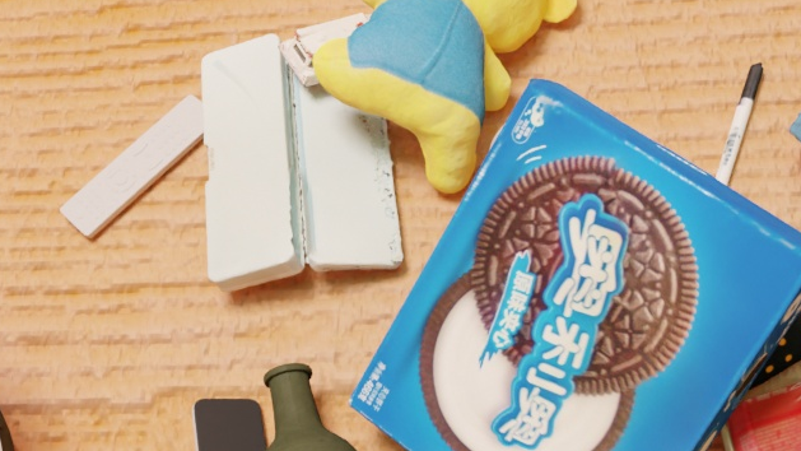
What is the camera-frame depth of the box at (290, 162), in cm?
83.1
